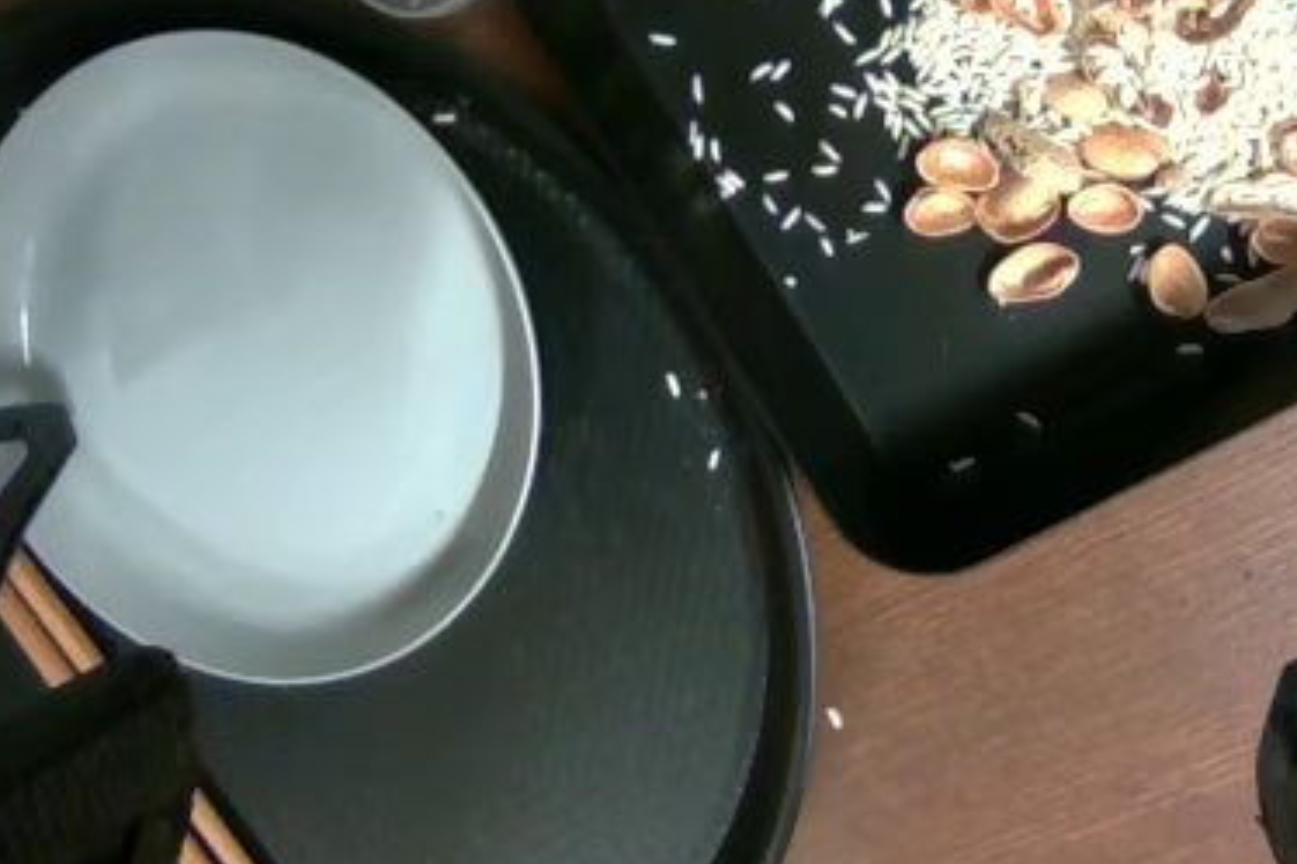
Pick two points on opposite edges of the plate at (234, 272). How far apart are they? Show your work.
Real size ≈ 18.8 cm
Edge pixels: (105, 53), (393, 658)
Apparent size = √((393 - 105)² + (658 - 53)²) = 670 px
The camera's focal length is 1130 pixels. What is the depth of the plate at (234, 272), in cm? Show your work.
Distance = focal length · real size / apparent size = 1130 · 18.8 / 670 = 31.7 cm
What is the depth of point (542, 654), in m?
0.33
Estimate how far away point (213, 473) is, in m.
0.34
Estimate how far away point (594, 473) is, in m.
0.32
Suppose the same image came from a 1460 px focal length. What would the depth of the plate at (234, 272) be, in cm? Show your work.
Distance = focal length · real size / apparent size = 1460 · 18.8 / 670 = 41.0 cm
